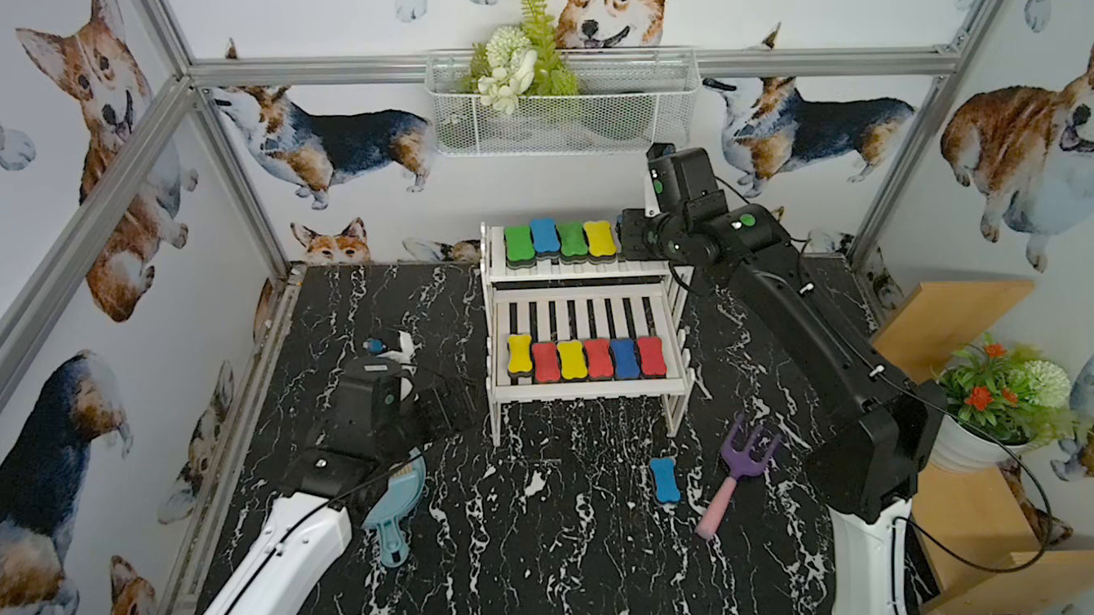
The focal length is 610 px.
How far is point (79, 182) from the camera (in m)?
0.729
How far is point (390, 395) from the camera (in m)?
0.625
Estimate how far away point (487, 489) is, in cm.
93.1
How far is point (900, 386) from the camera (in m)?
0.530
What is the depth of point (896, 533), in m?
0.596
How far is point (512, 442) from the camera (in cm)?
98.2
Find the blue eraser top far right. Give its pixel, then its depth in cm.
(666, 489), 91.8 cm
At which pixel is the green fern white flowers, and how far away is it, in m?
(510, 59), 0.814 m
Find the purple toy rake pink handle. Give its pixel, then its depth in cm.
(751, 458), 95.9 cm
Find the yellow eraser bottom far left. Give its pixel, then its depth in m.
(519, 345), 0.932 m
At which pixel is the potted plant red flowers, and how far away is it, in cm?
(1014, 398), 76.7 cm
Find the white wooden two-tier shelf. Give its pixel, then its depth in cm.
(566, 320), 97.8 cm
